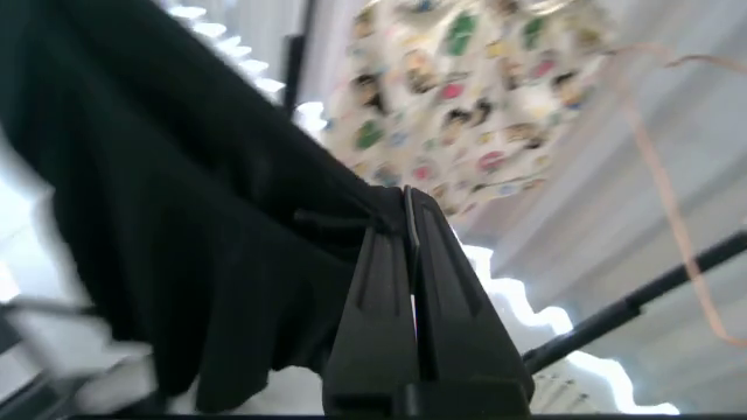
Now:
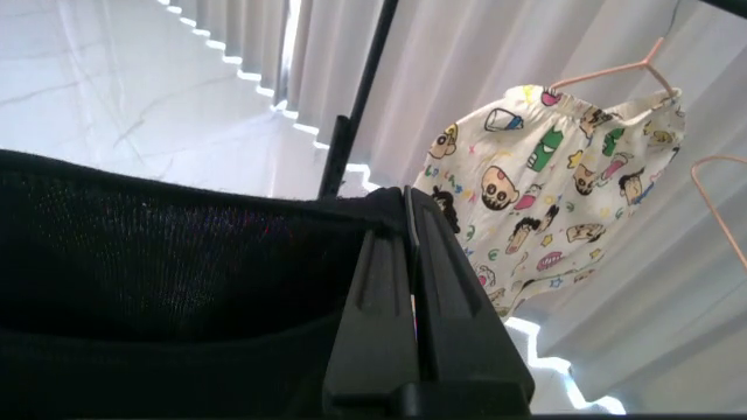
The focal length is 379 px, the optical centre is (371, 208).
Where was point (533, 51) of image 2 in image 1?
out of view
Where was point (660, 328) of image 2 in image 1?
[593, 240]
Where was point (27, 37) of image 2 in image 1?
out of view
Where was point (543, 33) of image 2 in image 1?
out of view
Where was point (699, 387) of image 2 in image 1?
[624, 287]
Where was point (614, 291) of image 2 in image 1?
[555, 210]
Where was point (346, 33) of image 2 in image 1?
out of view
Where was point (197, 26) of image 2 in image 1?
out of view
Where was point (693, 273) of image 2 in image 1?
[620, 187]
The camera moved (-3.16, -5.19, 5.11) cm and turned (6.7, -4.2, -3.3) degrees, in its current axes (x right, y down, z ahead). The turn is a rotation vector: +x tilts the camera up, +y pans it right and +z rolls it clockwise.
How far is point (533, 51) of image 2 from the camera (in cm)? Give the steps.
Match in image 1: out of view, so can't triangulate
Estimated depth ~ 90.1 cm
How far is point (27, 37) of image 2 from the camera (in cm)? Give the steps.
Match in image 1: out of view, so can't triangulate
Estimated depth ~ 179.2 cm
